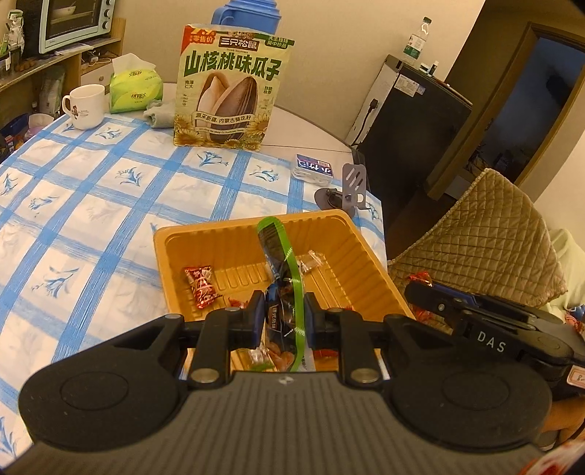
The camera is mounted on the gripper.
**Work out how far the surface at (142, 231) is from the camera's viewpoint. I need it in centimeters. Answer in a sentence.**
From where the picture was taken, the surface at (142, 231) is about 35.0 cm away.

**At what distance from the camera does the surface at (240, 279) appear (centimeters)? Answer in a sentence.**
The surface at (240, 279) is at a depth of 35.4 cm.

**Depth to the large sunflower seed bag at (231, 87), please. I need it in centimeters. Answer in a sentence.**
The picture puts the large sunflower seed bag at (231, 87) at a depth of 44.6 cm.

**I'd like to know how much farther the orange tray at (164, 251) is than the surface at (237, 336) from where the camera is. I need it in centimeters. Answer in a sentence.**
Subtracting the depth of the surface at (237, 336) from that of the orange tray at (164, 251) gives 17.7 cm.

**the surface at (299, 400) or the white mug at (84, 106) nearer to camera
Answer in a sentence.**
Of the surface at (299, 400) and the white mug at (84, 106), nearest the camera position is the surface at (299, 400).

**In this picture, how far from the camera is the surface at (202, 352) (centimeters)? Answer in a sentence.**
Relative to the camera, the surface at (202, 352) sits at a depth of 7.0 cm.

